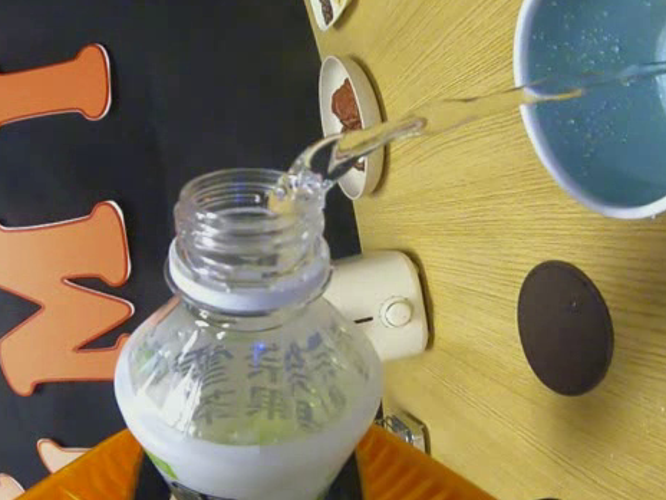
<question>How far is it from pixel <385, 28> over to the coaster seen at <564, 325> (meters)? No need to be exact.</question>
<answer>0.37 m.</answer>
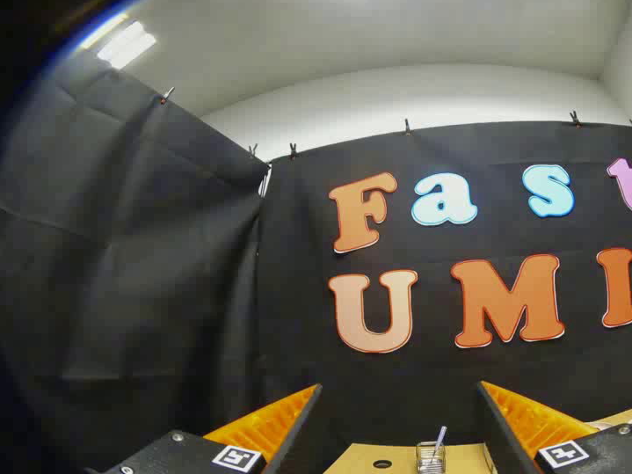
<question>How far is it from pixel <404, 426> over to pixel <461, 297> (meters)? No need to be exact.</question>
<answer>0.49 m.</answer>
